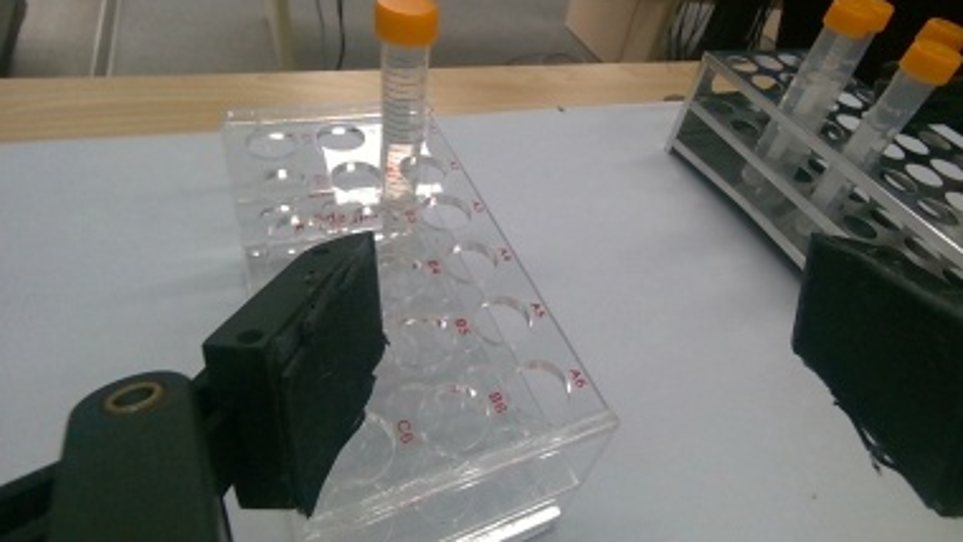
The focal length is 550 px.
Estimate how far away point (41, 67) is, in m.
1.389
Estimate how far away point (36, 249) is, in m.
0.225
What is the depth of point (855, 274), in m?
0.084
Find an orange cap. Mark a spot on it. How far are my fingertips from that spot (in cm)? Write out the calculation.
Where the fingertips would meet: pixel (580, 265), depth ≈ 11.2 cm
Orange cap: pixel (406, 8), depth ≈ 17.6 cm
Ahead = object depth − fingertip depth = 17.6 − 11.2 = 6.4 cm
Right of the fingertips ≈ -5.0 cm
Down from the fingertips ≈ -8.1 cm
Distance = √(ahead² + right² + down²) = √(6.4² + (-5.0)² + (-8.1)²) = 11.5 cm
